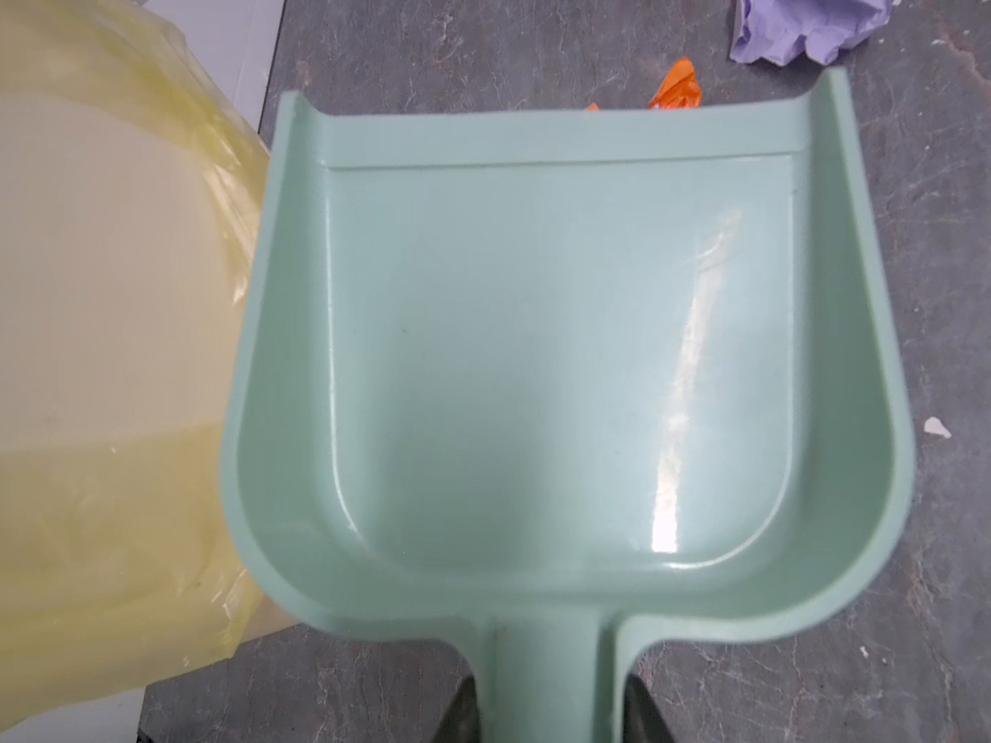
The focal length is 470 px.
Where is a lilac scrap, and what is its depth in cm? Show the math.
Location: (780, 27)
Edge pixels: (736, 33), (871, 33)
Size in pixels = 871 - 736 = 135 px
Physical size ~ 6.6 cm
Depth = focal length * physical size / size in pixels = 470 * 6.6 / 135 = 23.0 cm
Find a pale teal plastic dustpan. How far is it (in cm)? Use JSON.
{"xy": [569, 437], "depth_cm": 11.9}
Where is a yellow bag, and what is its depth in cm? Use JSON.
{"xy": [74, 162], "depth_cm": 11.4}
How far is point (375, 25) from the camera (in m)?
0.406
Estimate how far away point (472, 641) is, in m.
0.083
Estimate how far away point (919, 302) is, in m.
0.215
